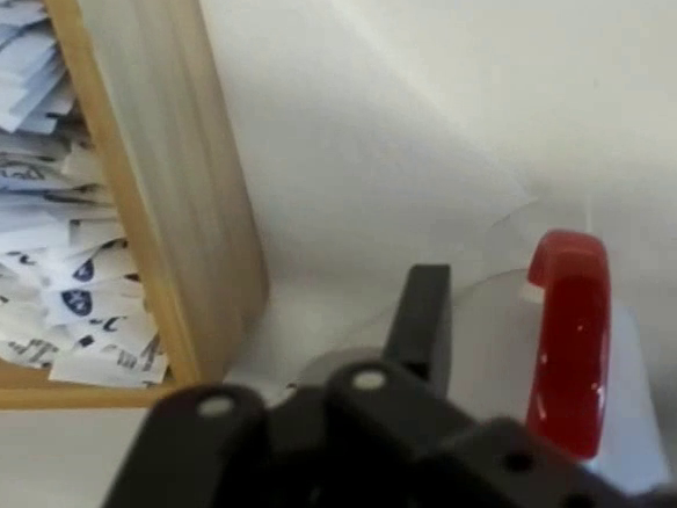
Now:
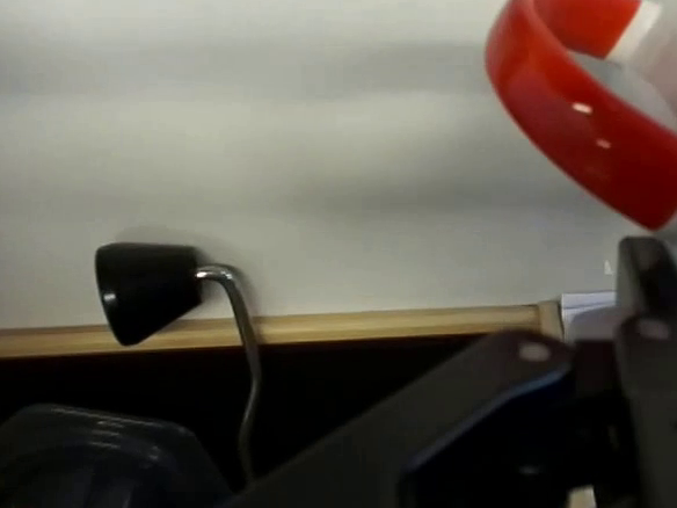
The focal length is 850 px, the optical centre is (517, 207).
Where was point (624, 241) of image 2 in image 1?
moved
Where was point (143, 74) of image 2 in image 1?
[15, 462]
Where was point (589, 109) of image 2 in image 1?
moved
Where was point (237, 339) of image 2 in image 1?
out of view
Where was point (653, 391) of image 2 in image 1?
on the gripper
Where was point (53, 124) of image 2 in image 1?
out of view
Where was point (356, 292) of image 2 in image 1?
out of view
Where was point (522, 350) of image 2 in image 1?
on the gripper
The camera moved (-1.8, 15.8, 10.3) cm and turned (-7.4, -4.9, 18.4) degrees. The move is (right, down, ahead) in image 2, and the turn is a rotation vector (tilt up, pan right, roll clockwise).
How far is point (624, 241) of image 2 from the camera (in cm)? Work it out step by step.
In image 1: it moved, so can't triangulate
Estimated depth ≈ 16.8 cm
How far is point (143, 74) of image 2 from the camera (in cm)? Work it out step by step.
In image 1: (15, 462)
Lens distortion: small
Without the rotation = (15, 462) rotated by (7.4, 4.9, -18.4) degrees = (204, 462)
Disparity in y = 462 - 74 = 388 px
Pixels from centre = 462 - 207 = 255 px
Depth = (focal length · move down - pixels from centre · move ahead) / disparity = (850 · 15.8 - 255 · 10.3) / 388 = (13430 - 2626.5) / 388 = 10803.5 / 388 = 27.8 cm
